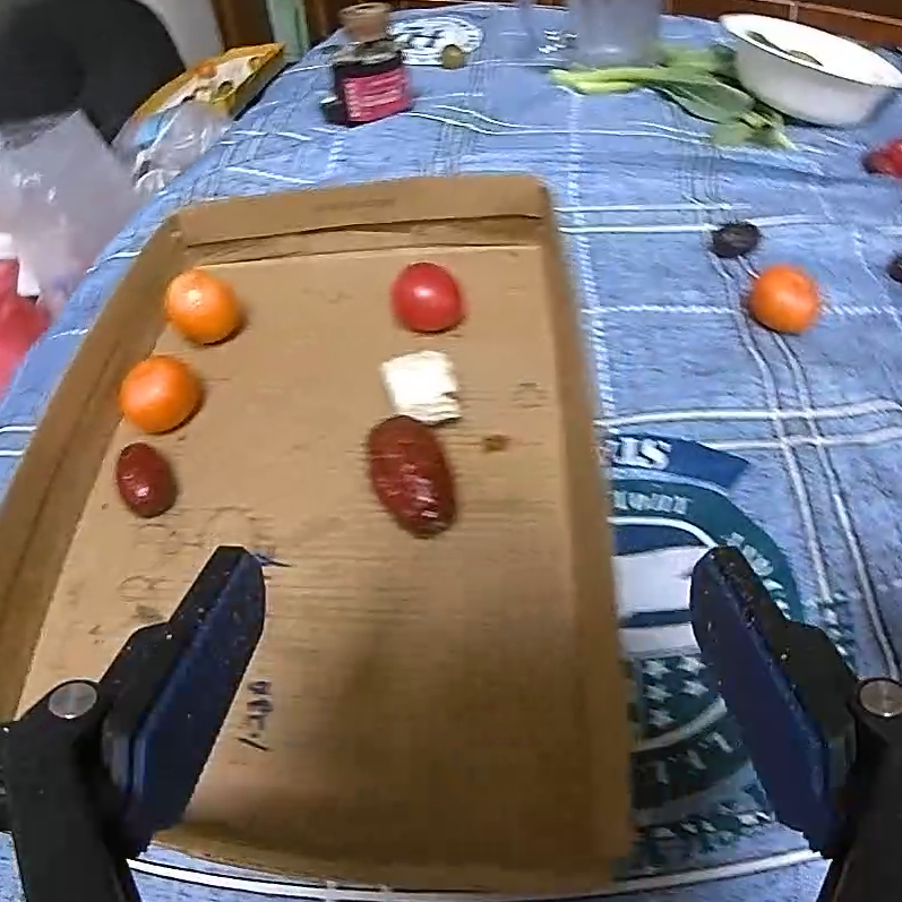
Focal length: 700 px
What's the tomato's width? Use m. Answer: ~0.032 m.
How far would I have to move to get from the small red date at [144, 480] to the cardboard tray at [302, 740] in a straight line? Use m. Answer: ~0.114 m.
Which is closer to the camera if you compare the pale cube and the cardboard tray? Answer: The cardboard tray.
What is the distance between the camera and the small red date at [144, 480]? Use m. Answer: ~0.236 m.
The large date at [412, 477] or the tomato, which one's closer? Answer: The large date.
